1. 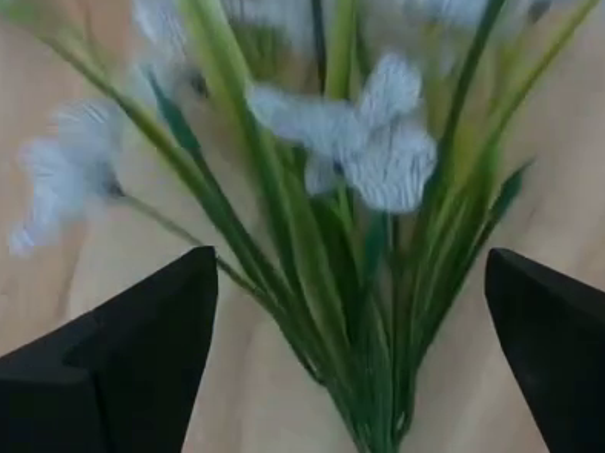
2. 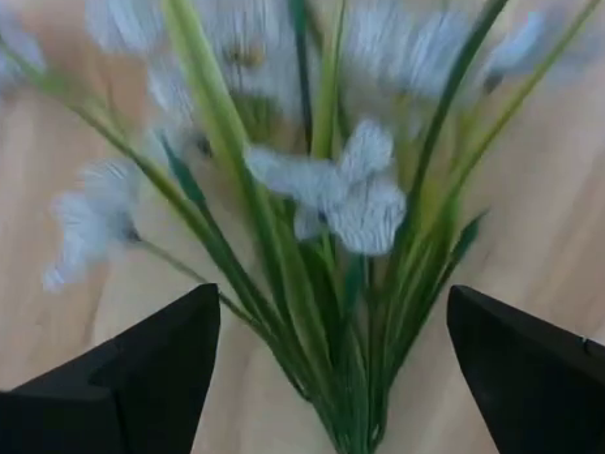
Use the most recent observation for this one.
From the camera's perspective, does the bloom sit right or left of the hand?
left
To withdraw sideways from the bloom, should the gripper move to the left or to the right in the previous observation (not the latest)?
right
